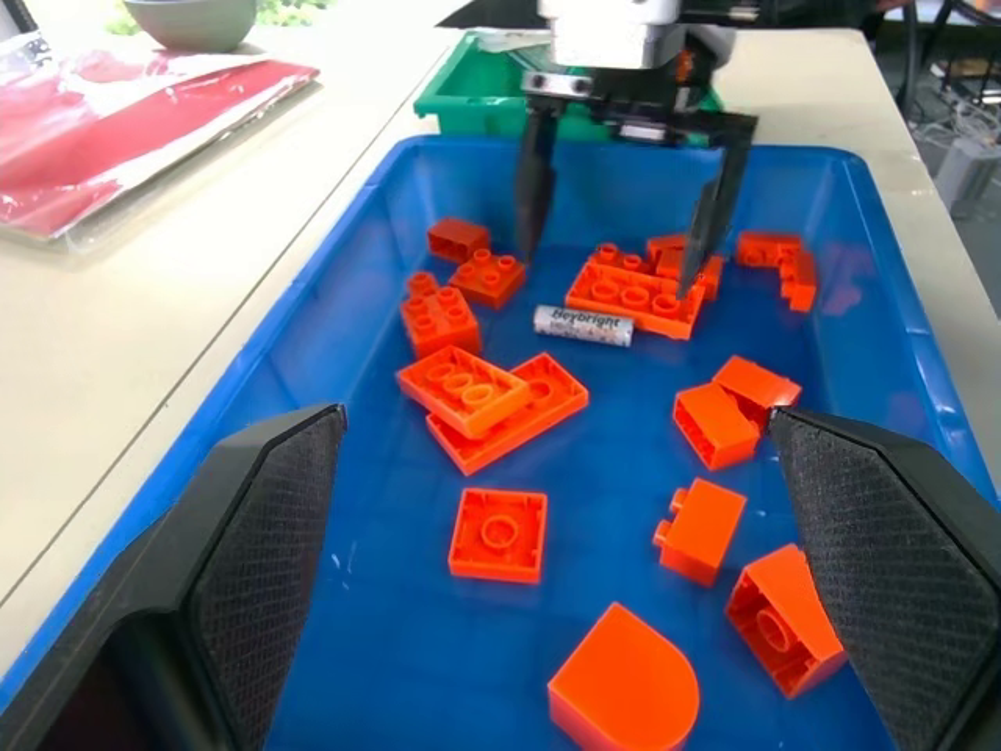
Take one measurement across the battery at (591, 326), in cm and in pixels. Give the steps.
Real size ≈ 4.4 cm
Edge pixels: (533, 317), (632, 333)
Apparent size = √((632 - 533)² + (333 - 317)²) = 100 px
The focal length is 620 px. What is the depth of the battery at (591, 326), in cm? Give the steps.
Distance = focal length × real size / apparent size = 620 × 4.4 / 100 = 27.3 cm
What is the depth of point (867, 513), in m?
0.07
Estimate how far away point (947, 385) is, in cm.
18.1
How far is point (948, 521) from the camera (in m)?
0.06
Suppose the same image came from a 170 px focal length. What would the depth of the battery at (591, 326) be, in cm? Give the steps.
Distance = focal length × real size / apparent size = 170 × 4.4 / 100 = 7.5 cm
